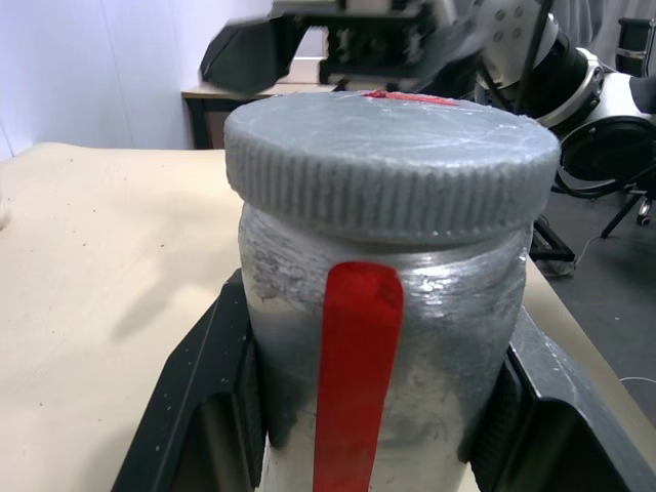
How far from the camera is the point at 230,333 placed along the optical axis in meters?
0.066

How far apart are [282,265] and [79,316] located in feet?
1.188

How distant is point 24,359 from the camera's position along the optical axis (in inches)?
12.01

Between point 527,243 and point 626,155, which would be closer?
point 527,243

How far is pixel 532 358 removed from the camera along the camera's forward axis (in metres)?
0.063

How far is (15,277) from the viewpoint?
1.297 feet

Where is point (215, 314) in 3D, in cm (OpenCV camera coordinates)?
(-1.9, 1.1, 7.0)

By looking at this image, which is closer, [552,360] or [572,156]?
[552,360]

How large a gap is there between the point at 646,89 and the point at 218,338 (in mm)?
345

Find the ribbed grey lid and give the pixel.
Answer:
[388,154]

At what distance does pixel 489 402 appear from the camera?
65 mm

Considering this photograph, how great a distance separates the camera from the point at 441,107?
74 mm

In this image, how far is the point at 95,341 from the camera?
0.322m

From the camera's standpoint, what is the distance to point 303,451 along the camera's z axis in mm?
66

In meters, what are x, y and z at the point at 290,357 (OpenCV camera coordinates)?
(-0.005, 0.016, 0.060)

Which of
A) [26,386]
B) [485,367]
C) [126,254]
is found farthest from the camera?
[126,254]
